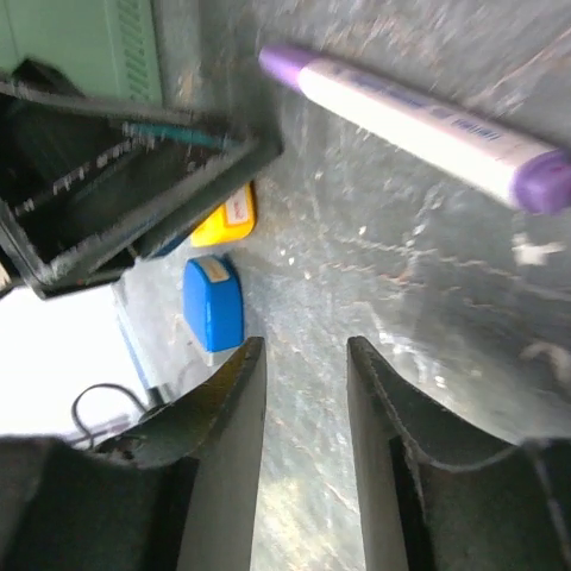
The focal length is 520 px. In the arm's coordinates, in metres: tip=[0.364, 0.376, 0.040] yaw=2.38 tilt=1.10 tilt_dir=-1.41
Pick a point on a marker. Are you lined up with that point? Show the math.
Marker: pixel (526, 171)
Spot straight below the gripper: (388, 322)
Gap right in the picture ≈ 0.053 m
Gap up in the picture ≈ 0.053 m
Picture right, in the arm's axes = (cos(yaw), sin(yaw)) = (cos(2.38), sin(2.38)) = (-0.724, 0.690)
Picture up, in the arm's axes = (-sin(yaw), cos(yaw)) = (-0.690, -0.724)
Move = gap right × picture right + gap up × picture up = 0.053 × (-0.724, 0.690) + 0.053 × (-0.690, -0.724) = (-0.075, -0.002) m
Target = tip + move = (0.364, 0.376) + (-0.075, -0.002) = (0.289, 0.374) m
Length of the move = √((-0.075)² + (-0.002)²) = 0.075 m
Lined up (within 0.02 m)? 0.075 ≥ 0.02, so no
